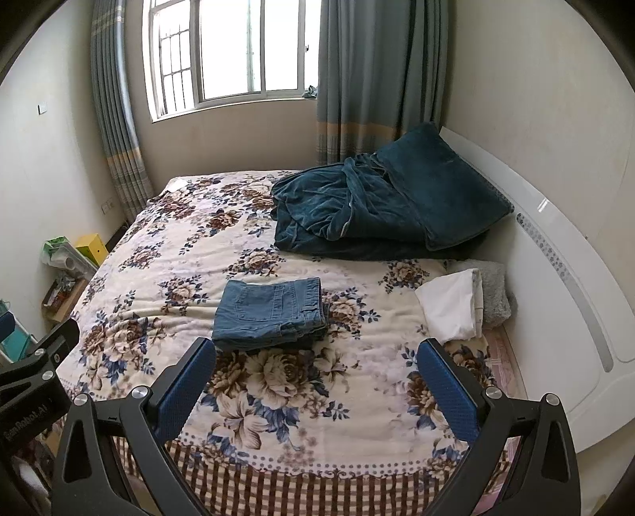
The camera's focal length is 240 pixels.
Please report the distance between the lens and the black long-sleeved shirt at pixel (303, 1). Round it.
This image doesn't seem to have a black long-sleeved shirt in it.
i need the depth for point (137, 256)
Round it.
Estimated at 111 cm.
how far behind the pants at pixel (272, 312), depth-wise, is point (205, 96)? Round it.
Around 94 cm deeper.
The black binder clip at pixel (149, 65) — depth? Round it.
I can't answer that: there isn't a black binder clip in the photo.
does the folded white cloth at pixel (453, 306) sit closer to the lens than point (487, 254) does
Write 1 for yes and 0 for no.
1
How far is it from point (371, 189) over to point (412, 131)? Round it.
About 54 cm, straight-line.
